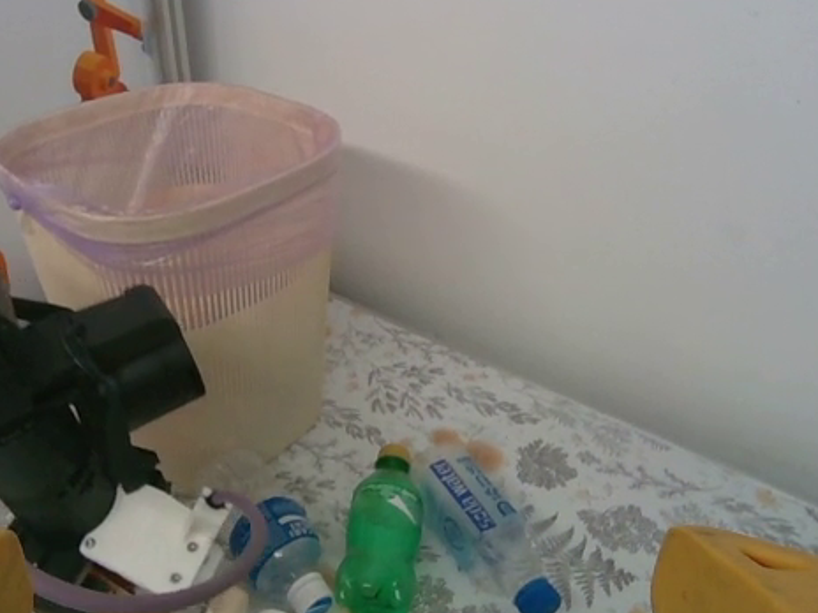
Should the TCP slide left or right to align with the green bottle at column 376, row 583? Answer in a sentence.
The side of the gripper that the green bottle at column 376, row 583 is on is the right.

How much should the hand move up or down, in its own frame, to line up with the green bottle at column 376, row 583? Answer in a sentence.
In gripper coordinates, the vertical correction needed to align with the green bottle at column 376, row 583 is 33.2 cm down.

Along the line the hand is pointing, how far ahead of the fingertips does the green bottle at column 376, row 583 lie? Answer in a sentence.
In the gripper's forward direction, the gap from the tips to the green bottle at column 376, row 583 measures 29.8 cm.

